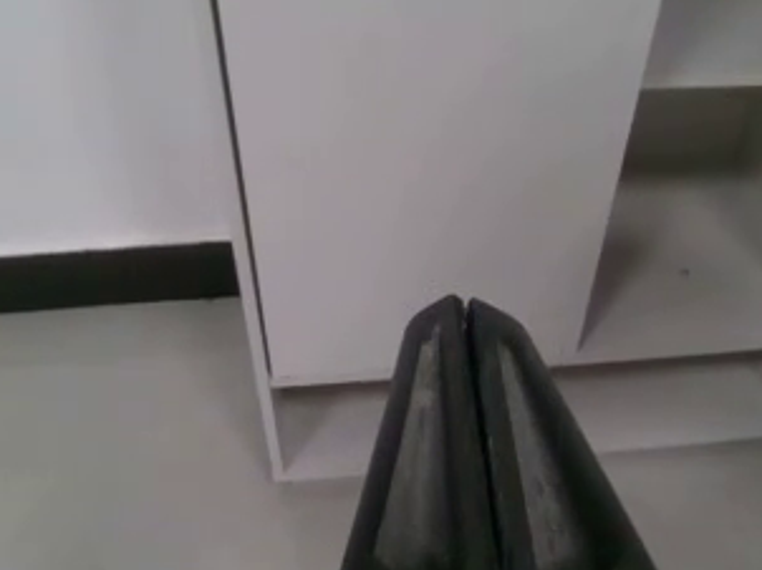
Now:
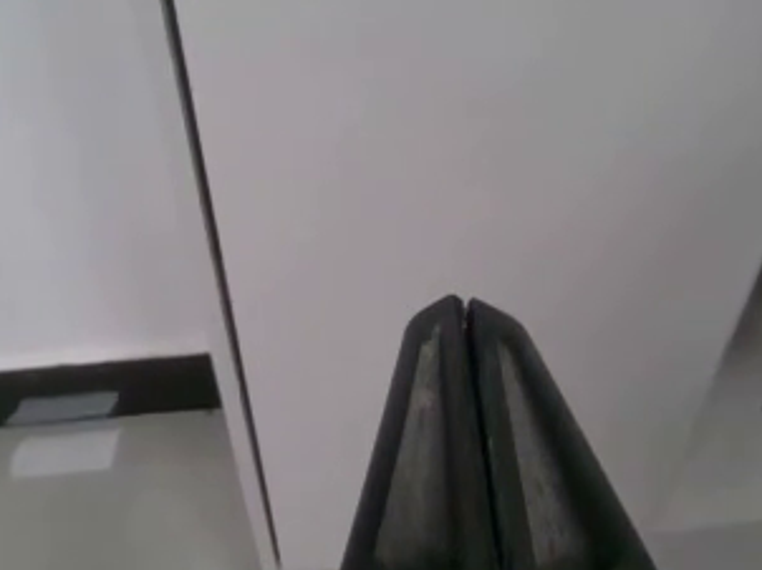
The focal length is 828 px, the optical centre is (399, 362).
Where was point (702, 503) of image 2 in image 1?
[624, 340]
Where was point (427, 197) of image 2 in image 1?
[381, 19]
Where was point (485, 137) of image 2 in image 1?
out of view
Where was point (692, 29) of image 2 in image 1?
out of view
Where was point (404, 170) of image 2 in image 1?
out of view
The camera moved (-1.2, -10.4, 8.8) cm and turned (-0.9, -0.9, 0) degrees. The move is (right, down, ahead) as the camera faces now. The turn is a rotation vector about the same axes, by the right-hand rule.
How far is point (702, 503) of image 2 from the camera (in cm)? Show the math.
In image 1: (624, 340)
Lens distortion: small
Corrected for the turn = (624, 340) rotated by (0.9, 0.9, 0) degrees = (638, 327)
Disparity in y = 327 − 503 = -176 px
Pixels from centre = 327 − 362 = -35 px
Depth = (focal length × move down − pixels from centre × move ahead) ÷ disparity = (828 × (-10.4) − (-35) × 8.8) ÷ (-176) = (-8611.2 − (-308)) ÷ (-176) = -8303.2 ÷ (-176) = 47.2 cm
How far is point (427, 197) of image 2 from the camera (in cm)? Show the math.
In image 1: (381, 19)
Lens distortion: small
Corrected for the turn = (381, 19) rotated by (0.9, 0.9, 0) degrees = (394, 4)
Disparity in y = 4 − 197 = -193 px
Pixels from centre = 4 − 362 = -358 px
Depth = (focal length × move down − pixels from centre × move ahead) ÷ disparity = (828 × (-10.4) − (-358) × 8.8) ÷ (-193) = (-8611.2 − (-3150.4)) ÷ (-193) = -5460.8 ÷ (-193) = 28.3 cm
